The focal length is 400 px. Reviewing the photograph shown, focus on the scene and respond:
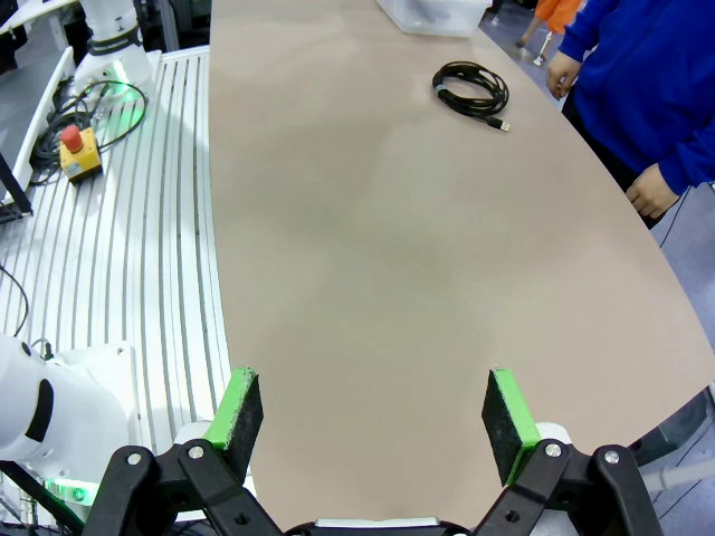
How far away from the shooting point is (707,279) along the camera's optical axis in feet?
5.460

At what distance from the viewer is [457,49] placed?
70.4 centimetres

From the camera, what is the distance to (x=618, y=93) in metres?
0.649

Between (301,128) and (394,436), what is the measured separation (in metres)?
0.406

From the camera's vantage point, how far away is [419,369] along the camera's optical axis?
0.368 metres

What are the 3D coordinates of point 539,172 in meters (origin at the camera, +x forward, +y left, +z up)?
(0.532, -0.259, 0.154)

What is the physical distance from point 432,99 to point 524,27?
3.585 m

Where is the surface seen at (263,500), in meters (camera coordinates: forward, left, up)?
(0.294, 0.080, -0.184)

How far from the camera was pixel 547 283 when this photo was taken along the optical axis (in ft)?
1.422

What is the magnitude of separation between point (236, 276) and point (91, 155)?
0.478m

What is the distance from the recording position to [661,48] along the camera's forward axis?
504 mm

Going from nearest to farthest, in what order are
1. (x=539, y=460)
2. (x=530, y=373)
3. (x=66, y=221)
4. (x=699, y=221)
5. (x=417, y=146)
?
(x=539, y=460) < (x=530, y=373) < (x=417, y=146) < (x=66, y=221) < (x=699, y=221)

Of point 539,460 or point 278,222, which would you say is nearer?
point 539,460

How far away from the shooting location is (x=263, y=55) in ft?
2.045

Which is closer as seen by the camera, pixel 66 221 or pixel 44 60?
pixel 66 221

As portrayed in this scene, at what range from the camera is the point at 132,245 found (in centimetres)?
57.3

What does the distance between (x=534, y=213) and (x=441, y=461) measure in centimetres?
33.1
